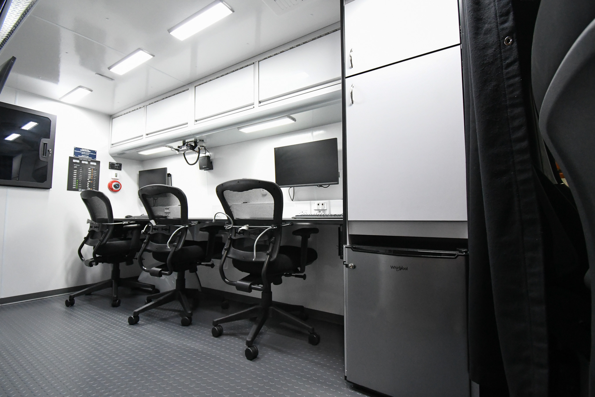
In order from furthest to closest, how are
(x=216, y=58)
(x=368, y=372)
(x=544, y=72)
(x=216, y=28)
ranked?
(x=216, y=58) > (x=216, y=28) > (x=368, y=372) > (x=544, y=72)

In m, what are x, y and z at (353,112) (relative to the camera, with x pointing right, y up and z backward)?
(0.33, 0.50, -1.44)

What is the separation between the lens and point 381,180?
134 cm

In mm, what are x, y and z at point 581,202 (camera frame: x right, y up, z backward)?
(329, -5, -287)

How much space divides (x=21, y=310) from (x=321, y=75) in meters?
3.77

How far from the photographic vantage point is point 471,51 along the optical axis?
45 cm

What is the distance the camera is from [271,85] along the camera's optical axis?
7.54ft

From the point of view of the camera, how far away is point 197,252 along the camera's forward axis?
231 centimetres

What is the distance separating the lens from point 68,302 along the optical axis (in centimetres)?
264

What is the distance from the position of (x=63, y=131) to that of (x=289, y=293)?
3.66 metres

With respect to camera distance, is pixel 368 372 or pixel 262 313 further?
pixel 262 313

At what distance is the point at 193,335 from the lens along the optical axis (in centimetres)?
194

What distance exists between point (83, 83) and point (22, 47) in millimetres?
634

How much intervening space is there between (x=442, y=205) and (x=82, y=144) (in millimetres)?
4426

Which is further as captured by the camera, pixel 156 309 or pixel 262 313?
pixel 156 309

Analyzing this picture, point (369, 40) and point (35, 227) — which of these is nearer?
point (369, 40)

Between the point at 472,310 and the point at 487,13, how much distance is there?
0.60 m

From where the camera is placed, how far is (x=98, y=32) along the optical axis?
2170 mm

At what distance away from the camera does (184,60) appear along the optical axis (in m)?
2.55

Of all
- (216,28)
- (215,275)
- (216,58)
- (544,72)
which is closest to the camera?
(544,72)

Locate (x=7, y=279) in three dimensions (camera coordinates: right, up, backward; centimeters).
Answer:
(-322, -89, -275)

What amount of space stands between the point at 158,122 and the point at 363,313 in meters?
3.21

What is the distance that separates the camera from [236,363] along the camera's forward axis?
1.56 meters
